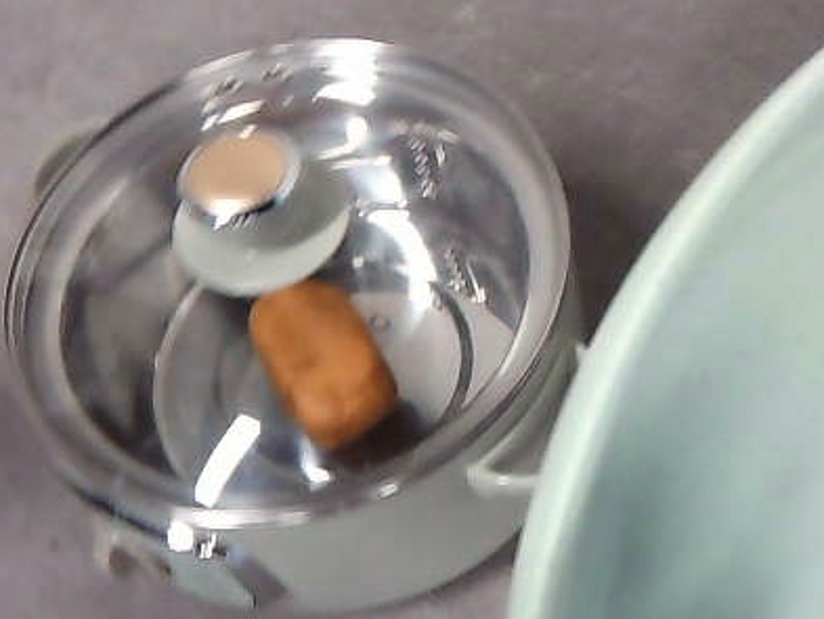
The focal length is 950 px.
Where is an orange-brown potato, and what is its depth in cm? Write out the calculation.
Location: (330, 372)
Opposite edges: (275, 385), (370, 335)
Apparent size = √((370 − 275)² + (385 − 335)²) = 107 px
Real size ≈ 4.7 cm
Distance = focal length × real size / apparent size = 950 × 4.7 / 107 = 41.7 cm
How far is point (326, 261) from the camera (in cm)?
36.4
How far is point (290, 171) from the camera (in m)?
0.348
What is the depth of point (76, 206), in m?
0.431
